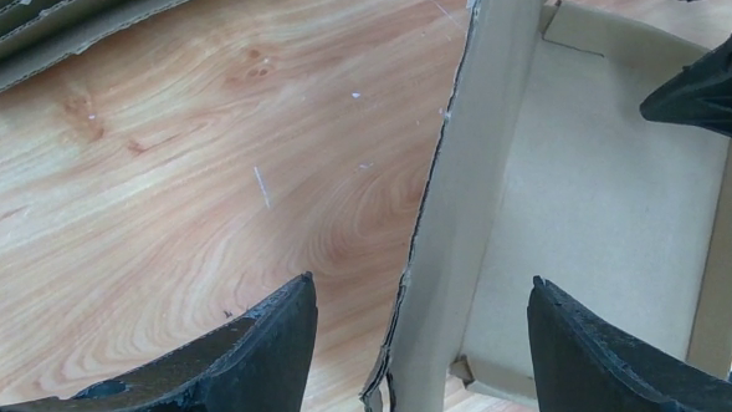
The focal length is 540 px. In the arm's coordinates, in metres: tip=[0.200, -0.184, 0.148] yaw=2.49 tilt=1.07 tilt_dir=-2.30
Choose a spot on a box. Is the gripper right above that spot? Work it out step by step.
Box: at (583, 196)
Going straight down, the gripper lands at: (385, 302)
Offset right in the image: about 0.112 m
Offset up in the image: about 0.063 m
Image right, in the arm's axes = (cos(yaw), sin(yaw)) = (cos(2.49), sin(2.49)) = (-0.795, 0.606)
Image up, in the arm's axes = (-sin(yaw), cos(yaw)) = (-0.606, -0.795)
Move = offset right * image right + offset up * image up = 0.112 * (-0.795, 0.606) + 0.063 * (-0.606, -0.795) = (-0.127, 0.018) m
Goal = tip + move = (0.200, -0.184) + (-0.127, 0.018) = (0.073, -0.166) m
Length of the move = sqrt((-0.127)^2 + 0.018^2) = 0.128 m
Lined up (within 0.02 m)? 0.128 >= 0.02, so no
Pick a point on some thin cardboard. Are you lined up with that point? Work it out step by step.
Thin cardboard: at (1, 76)
Going straight down, the gripper lands at: (385, 302)
Offset right in the image: about -0.172 m
Offset up in the image: about 0.092 m
Image right, in the arm's axes = (cos(yaw), sin(yaw)) = (cos(2.49), sin(2.49)) = (-0.795, 0.606)
Image up, in the arm's axes = (-sin(yaw), cos(yaw)) = (-0.606, -0.795)
Move = offset right * image right + offset up * image up = -0.172 * (-0.795, 0.606) + 0.092 * (-0.606, -0.795) = (0.081, -0.177) m
Goal = tip + move = (0.200, -0.184) + (0.081, -0.177) = (0.281, -0.361) m
Length of the move = sqrt(0.081^2 + (-0.177)^2) = 0.195 m
Lined up (within 0.02 m)? 0.195 >= 0.02, so no
